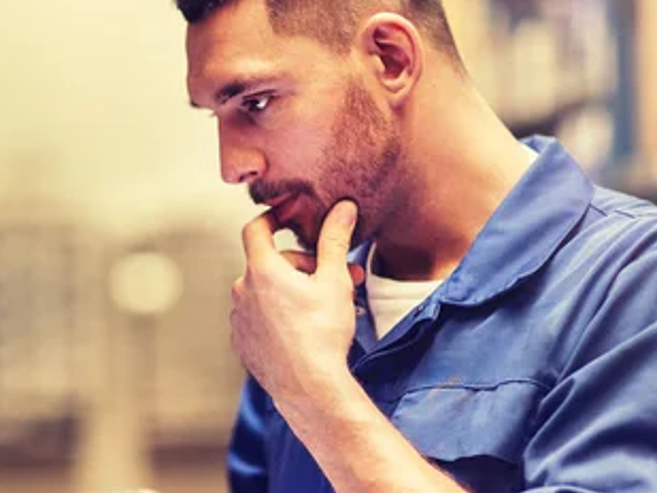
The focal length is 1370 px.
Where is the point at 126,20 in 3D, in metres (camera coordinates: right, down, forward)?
(-1.11, -1.25, 7.54)

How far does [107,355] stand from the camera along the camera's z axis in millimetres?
7479

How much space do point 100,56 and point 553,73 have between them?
11.1 ft

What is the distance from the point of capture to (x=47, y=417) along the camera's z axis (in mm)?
7269

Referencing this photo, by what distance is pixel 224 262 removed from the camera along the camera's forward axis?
7517 mm

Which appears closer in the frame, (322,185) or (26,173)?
(322,185)

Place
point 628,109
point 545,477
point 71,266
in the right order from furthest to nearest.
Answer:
1. point 71,266
2. point 628,109
3. point 545,477

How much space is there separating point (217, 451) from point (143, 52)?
224 centimetres

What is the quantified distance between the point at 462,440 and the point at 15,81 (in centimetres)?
624

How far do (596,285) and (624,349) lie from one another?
0.11 meters

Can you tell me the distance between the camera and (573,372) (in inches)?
60.6

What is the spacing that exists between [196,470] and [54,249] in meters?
1.42

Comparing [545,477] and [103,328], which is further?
[103,328]

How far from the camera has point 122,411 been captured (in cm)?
752

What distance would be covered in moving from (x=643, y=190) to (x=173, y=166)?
3.91m

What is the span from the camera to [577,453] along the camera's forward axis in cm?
146

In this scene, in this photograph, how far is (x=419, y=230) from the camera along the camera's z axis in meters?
1.80

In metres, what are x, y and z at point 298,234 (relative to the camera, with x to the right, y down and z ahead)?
(-0.04, -0.02, 1.81)

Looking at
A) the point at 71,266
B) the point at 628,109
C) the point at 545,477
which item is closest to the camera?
the point at 545,477

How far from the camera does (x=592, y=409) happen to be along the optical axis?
150 cm

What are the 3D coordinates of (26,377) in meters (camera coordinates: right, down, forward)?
(-1.60, 0.69, 7.26)

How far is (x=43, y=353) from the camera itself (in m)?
7.32

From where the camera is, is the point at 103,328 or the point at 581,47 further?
the point at 103,328
